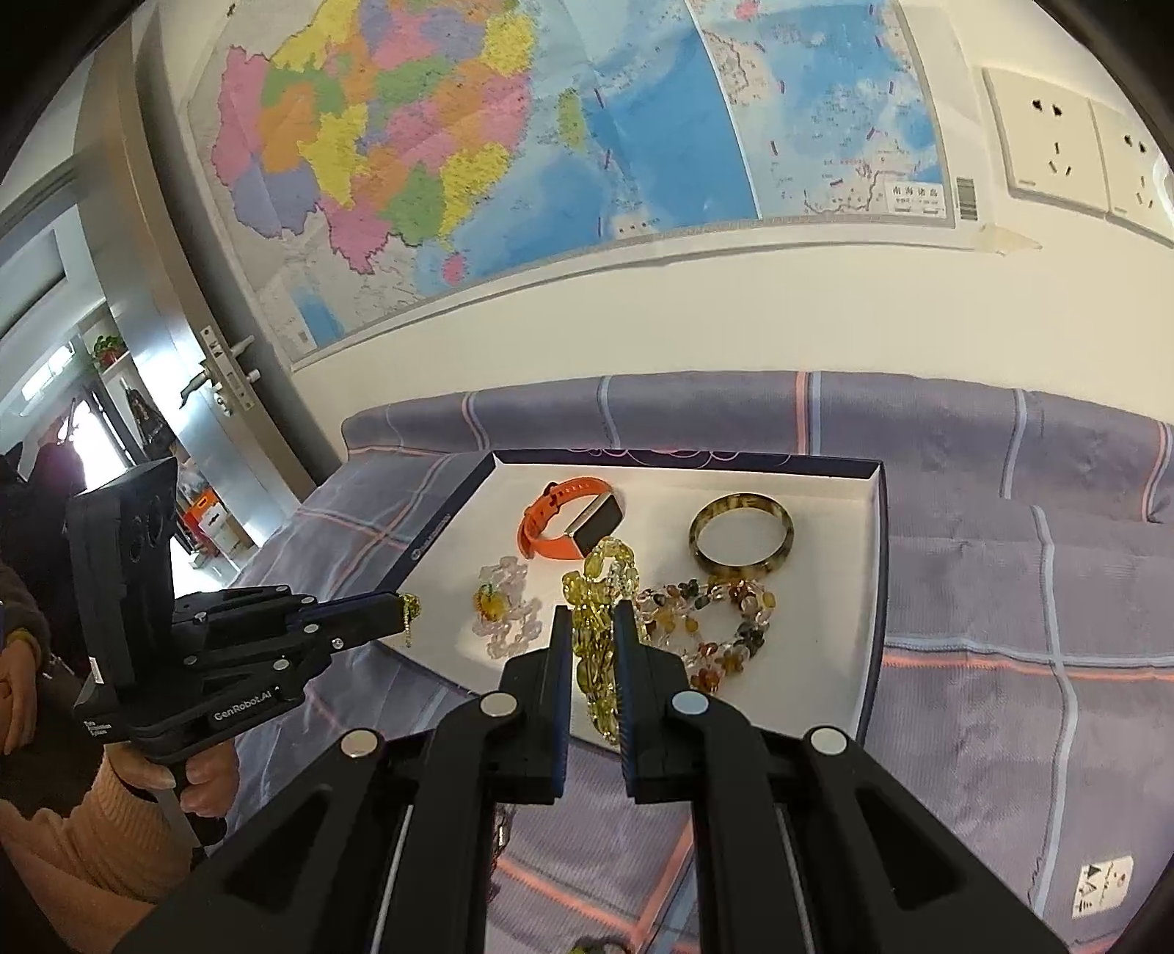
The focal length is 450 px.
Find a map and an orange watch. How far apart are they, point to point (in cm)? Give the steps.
Map: pixel (393, 153), depth ≈ 29.1 cm
Orange watch: pixel (601, 518), depth ≈ 28.4 cm
Gap across the image ≈ 38.5 cm
Depth gap = 29.1 - 28.4 = 0.7 cm
Straight-line distance = √(gap across the image² + depth gap²) = √(38.5² + 0.7²) = 38.5 cm
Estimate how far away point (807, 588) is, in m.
0.21
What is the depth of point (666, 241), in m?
0.28
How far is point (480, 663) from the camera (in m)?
0.25
